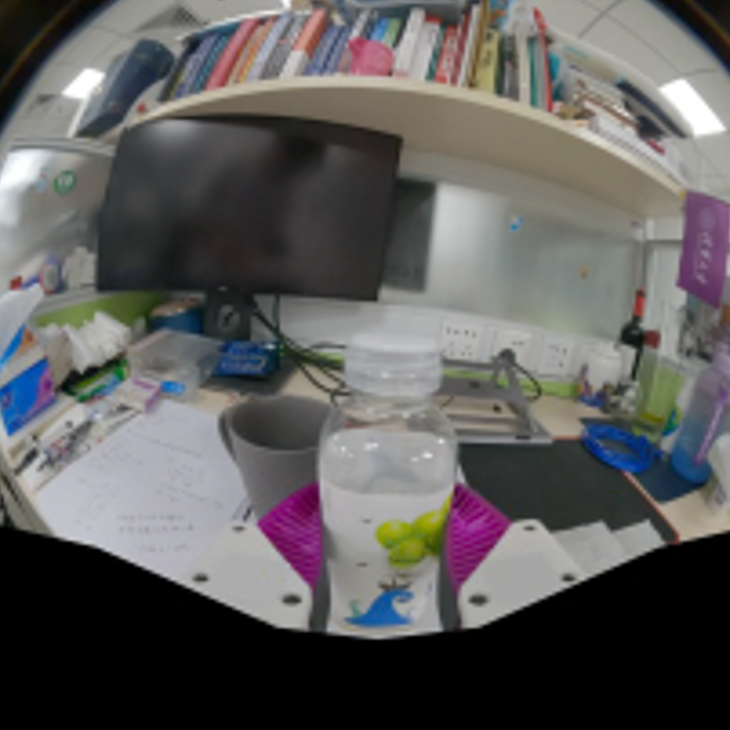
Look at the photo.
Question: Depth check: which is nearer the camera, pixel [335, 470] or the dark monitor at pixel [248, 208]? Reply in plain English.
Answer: Checking pixel [335, 470] against the dark monitor at pixel [248, 208], the one with less depth is pixel [335, 470].

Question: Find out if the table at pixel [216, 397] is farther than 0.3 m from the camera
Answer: yes

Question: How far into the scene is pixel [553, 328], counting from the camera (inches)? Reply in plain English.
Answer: From the viewpoint of this photo, pixel [553, 328] is 24 in away.

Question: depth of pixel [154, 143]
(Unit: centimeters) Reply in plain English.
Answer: Seen from the camera, pixel [154, 143] lies at a depth of 35 cm.

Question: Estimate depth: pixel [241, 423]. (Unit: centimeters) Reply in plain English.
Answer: Relative to the camera, pixel [241, 423] sits at a depth of 23 cm.

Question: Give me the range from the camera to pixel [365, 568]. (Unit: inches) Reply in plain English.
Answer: Seen from the camera, pixel [365, 568] lies at a depth of 4 in.

